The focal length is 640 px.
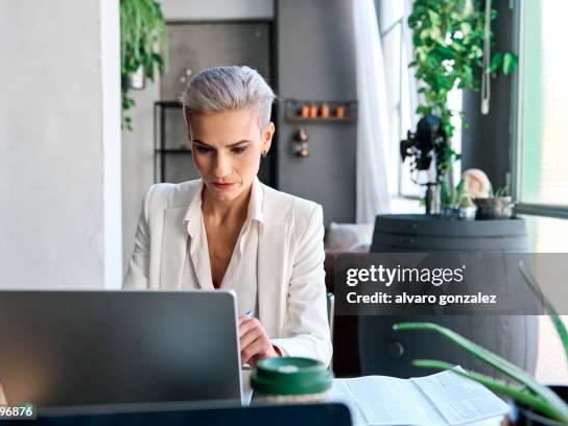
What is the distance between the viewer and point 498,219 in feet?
7.08

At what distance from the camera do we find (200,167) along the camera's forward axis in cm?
151

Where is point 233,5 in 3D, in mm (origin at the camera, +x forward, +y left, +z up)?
(6639, 523, 2141)

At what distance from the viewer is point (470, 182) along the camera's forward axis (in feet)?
8.95

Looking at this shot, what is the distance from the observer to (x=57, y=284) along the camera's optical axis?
7.77 feet

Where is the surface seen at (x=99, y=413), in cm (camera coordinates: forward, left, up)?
(52, 15, -16)

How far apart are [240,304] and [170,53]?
5661mm

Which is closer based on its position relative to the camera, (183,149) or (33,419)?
(33,419)

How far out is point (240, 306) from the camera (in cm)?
160

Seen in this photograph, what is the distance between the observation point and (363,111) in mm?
5802

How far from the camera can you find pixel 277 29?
6355mm

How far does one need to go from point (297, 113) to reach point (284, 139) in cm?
28

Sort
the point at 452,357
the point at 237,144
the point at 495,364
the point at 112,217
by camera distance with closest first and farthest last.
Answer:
the point at 495,364 → the point at 237,144 → the point at 452,357 → the point at 112,217

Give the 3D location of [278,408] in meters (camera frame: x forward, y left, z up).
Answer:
(0.52, 0.00, -0.16)

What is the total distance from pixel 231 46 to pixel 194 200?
5.47 metres

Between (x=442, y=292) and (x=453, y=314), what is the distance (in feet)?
0.28

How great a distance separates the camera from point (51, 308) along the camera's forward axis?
767mm

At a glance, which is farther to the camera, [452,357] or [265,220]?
[452,357]

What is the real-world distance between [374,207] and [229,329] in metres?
4.86

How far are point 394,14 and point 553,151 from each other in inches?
121

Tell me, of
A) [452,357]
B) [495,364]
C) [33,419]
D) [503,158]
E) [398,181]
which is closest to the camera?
[33,419]

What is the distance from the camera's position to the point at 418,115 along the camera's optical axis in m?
4.11

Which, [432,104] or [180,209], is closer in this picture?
[180,209]
